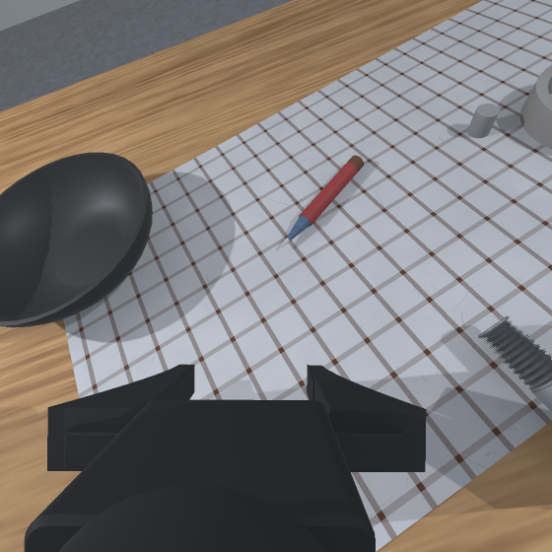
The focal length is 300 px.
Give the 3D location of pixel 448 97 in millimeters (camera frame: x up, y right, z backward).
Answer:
(168, 161, -286)

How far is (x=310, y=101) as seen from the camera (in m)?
0.320

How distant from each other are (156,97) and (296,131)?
203 millimetres

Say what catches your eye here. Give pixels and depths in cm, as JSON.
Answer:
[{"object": "cap", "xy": [483, 120], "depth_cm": 24.3}, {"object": "marker", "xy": [325, 196], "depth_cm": 24.2}, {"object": "bowl", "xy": [70, 237], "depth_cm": 28.4}]

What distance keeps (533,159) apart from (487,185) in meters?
0.044

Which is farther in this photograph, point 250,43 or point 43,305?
point 250,43

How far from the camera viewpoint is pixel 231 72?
1.230 feet

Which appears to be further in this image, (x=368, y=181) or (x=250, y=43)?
(x=250, y=43)

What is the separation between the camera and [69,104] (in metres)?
0.410

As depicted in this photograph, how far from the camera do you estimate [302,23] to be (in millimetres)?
399

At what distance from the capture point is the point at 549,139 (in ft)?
0.773

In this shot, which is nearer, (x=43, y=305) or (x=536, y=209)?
(x=536, y=209)

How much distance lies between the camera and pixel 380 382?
7.23 inches

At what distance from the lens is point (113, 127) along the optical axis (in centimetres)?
36.5

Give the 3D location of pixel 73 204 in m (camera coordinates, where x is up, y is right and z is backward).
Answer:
(0.068, -0.193, -0.290)

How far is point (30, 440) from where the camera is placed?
207 mm

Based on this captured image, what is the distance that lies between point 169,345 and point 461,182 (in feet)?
0.839

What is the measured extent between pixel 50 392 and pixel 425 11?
0.542 m
